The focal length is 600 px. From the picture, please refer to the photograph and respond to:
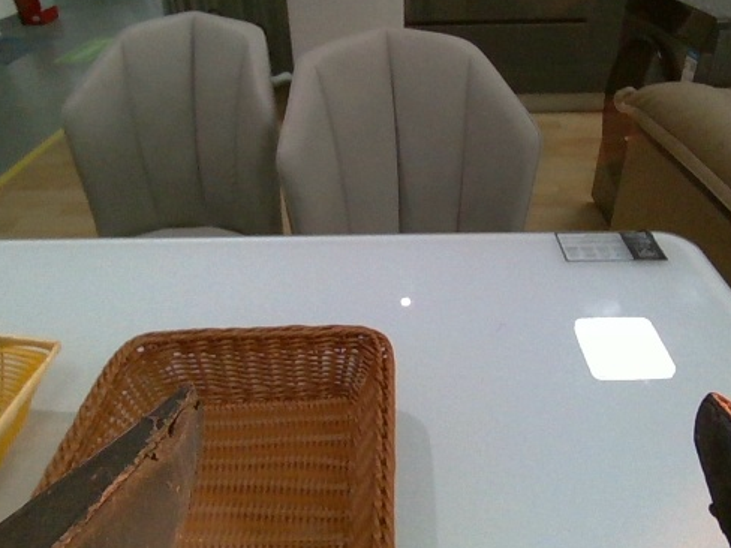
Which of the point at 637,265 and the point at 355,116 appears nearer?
the point at 637,265

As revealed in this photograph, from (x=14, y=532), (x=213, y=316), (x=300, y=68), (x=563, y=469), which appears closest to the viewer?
(x=14, y=532)

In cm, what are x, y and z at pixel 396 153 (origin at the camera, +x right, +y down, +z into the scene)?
(5.5, -21.1, 104.3)

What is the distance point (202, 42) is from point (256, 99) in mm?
145

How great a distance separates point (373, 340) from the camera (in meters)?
0.517

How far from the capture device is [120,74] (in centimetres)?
116.4

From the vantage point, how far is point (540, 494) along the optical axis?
0.478 meters

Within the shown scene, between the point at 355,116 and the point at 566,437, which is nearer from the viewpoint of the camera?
the point at 566,437

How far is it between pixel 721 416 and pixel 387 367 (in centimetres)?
40.5

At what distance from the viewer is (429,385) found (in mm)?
570

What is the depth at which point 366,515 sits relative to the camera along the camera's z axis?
410 millimetres

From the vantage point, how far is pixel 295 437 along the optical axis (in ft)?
1.656

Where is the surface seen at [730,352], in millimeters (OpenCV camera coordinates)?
(398, 86, 625)

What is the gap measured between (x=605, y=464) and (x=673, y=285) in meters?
0.323

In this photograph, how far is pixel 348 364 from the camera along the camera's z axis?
533 millimetres

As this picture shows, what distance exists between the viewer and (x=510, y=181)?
101.2 centimetres

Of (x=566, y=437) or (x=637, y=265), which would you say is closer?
(x=566, y=437)

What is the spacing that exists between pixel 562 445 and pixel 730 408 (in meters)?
0.467

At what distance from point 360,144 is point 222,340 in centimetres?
58.1

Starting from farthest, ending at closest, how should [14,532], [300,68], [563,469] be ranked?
[300,68], [563,469], [14,532]

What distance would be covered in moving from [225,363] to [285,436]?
0.281ft

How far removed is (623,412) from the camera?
1.829 feet

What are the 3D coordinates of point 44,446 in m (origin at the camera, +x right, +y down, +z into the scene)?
(-0.276, 0.149, 0.525)
